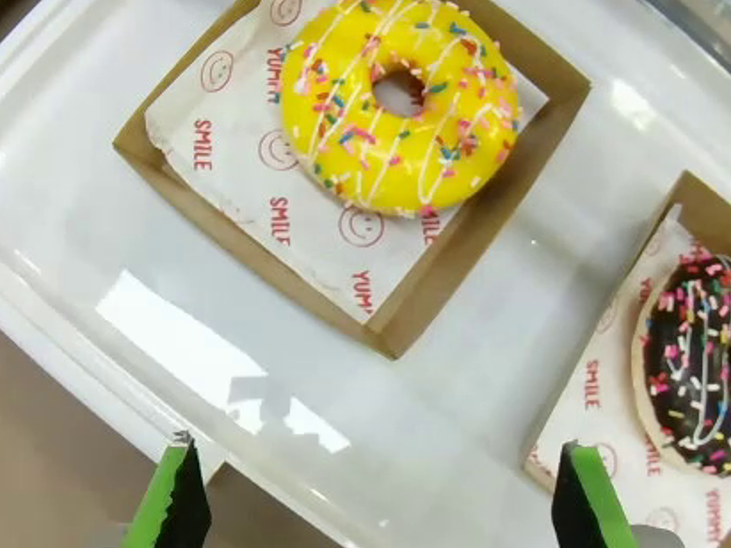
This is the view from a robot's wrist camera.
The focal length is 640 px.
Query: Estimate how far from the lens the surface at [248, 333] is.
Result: Seen from the camera, the surface at [248, 333] lies at a depth of 0.241 m.
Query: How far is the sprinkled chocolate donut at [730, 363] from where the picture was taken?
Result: The z-distance from the camera to the sprinkled chocolate donut at [730, 363] is 0.234 m.
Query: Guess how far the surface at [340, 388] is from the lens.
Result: The depth of the surface at [340, 388] is 0.242 m.
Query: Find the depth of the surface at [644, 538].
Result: From the viewpoint of this photo, the surface at [644, 538] is 0.101 m away.
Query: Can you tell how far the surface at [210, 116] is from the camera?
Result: Measured from the camera, the surface at [210, 116] is 0.253 m away.
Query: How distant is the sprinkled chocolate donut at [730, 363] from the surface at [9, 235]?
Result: The real-world distance between the surface at [9, 235] and the sprinkled chocolate donut at [730, 363] is approximately 0.296 m.
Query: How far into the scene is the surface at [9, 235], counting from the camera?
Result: The estimated depth of the surface at [9, 235] from the camera is 0.231 m.
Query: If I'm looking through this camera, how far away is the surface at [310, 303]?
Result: The photo places the surface at [310, 303] at a depth of 0.244 m.
